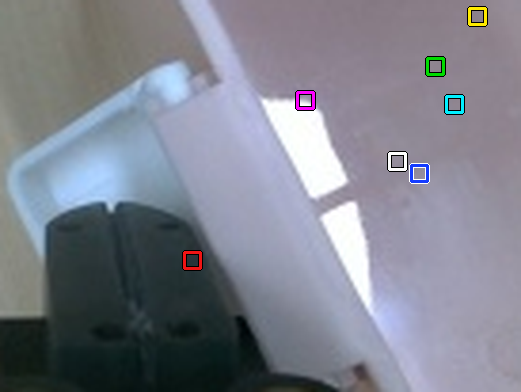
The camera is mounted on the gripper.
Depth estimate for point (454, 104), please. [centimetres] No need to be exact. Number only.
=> 22
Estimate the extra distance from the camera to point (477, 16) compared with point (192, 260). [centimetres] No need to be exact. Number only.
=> 12
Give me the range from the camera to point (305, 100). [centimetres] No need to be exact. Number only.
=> 21
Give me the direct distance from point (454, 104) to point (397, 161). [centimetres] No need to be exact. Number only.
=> 2
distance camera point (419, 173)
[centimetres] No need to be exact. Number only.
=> 22
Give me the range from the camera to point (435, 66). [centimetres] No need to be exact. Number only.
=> 22
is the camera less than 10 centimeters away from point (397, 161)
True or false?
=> False.
